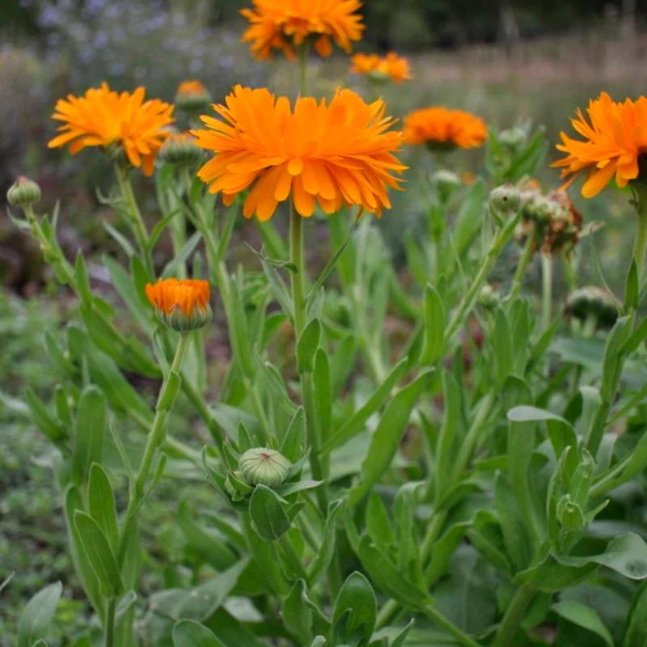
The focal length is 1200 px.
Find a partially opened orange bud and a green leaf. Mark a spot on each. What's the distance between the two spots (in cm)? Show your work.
Partially opened orange bud: at (181, 303), depth ≈ 34.9 cm
Green leaf: at (387, 437), depth ≈ 41.7 cm
Difference across the image ≈ 7.8 cm
Depth difference = 41.7 − 34.9 = 6.8 cm
Total distance = √(difference across the image² + depth difference²) = √(7.8² + 6.8²) = 10.3 cm
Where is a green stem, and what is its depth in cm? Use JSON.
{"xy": [299, 331], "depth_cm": 37.3}
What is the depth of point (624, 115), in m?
0.342
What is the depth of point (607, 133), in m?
0.344
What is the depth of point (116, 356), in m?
0.460
